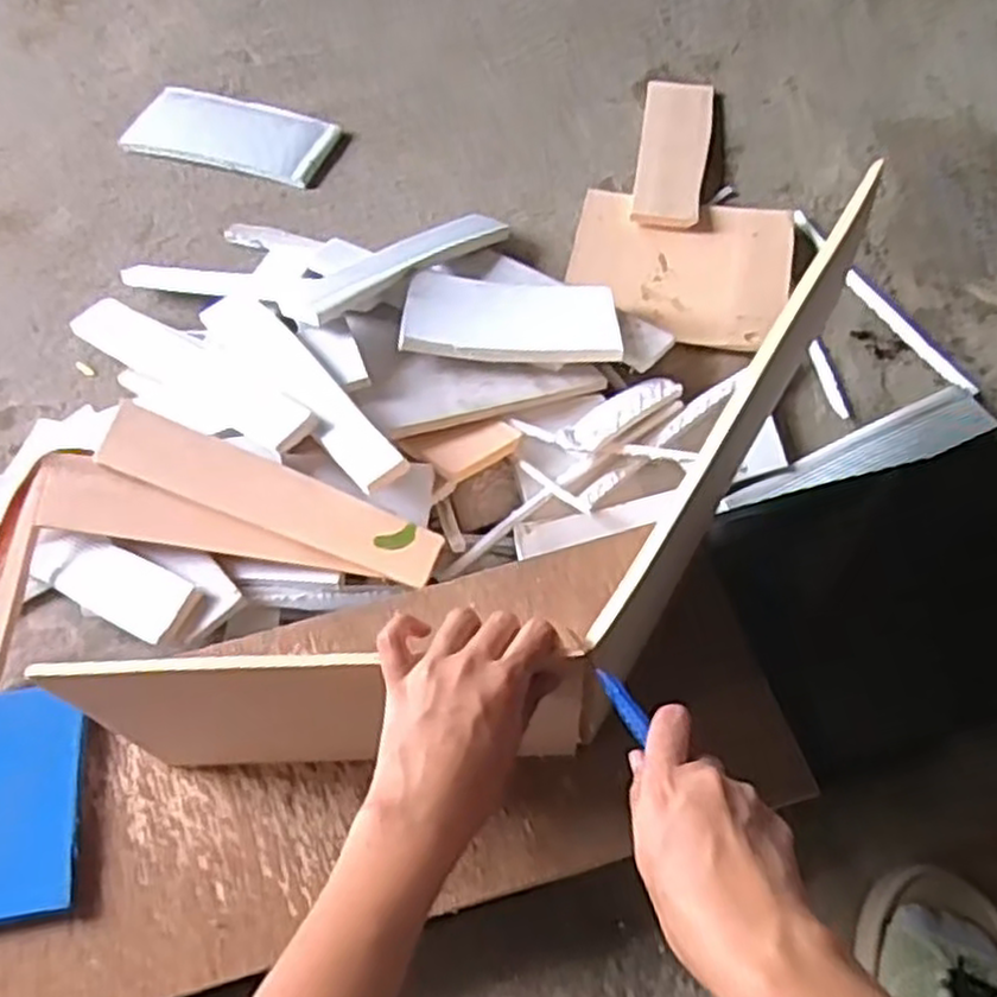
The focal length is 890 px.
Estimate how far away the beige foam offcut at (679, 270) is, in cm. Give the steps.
Opposite edges: (569, 259), (791, 285)
Real span ~ 23.5 cm
Apparent span = sqrt((791 - 569)**2 + (285 - 259)**2) = 224 px
Depth = focal length * real span / apparent span = 890 * 23.5 / 224 = 93.4 cm
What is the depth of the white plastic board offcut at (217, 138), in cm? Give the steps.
Opposite edges: (137, 116), (327, 158)
Real span ~ 23.7 cm
Apparent span = sqrt((327 - 137)**2 + (158 - 116)**2) = 195 px
Depth = focal length * real span / apparent span = 890 * 23.7 / 195 = 108.2 cm
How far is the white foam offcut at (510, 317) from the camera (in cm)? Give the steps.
Opposite edges: (402, 311), (621, 332)
Real span ~ 20.7 cm
Apparent span = sqrt((621 - 402)**2 + (332 - 311)**2) = 220 px
Depth = focal length * real span / apparent span = 890 * 20.7 / 220 = 83.7 cm
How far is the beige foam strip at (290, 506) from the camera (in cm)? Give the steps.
Opposite edges: (108, 430), (436, 562)
Real span ~ 28.1 cm
Apparent span = sqrt((436 - 108)**2 + (562 - 430)**2) = 354 px
Depth = focal length * real span / apparent span = 890 * 28.1 / 354 = 70.6 cm
